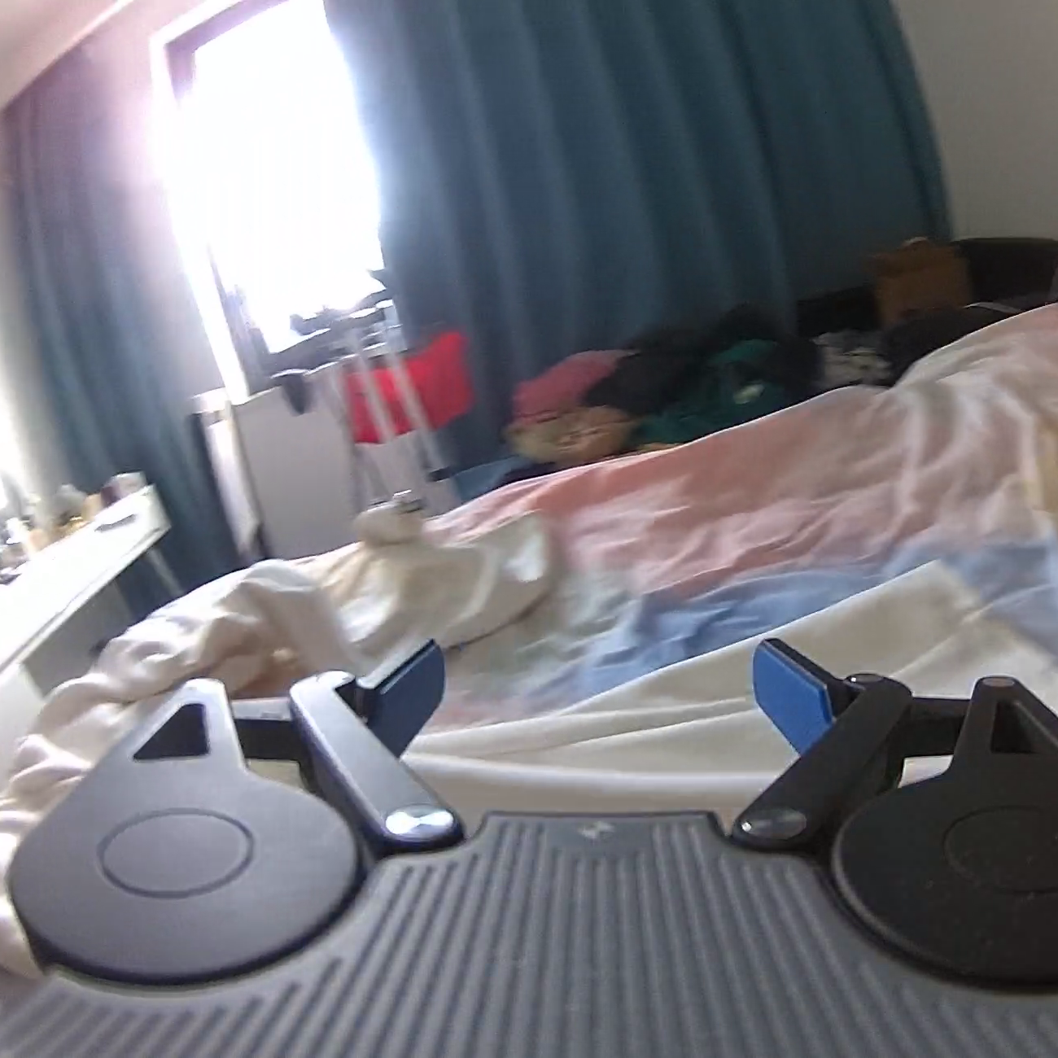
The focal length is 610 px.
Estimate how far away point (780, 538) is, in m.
0.561
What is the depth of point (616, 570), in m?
0.590
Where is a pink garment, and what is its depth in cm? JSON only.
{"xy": [559, 391], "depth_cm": 161.9}
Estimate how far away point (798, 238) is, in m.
1.720
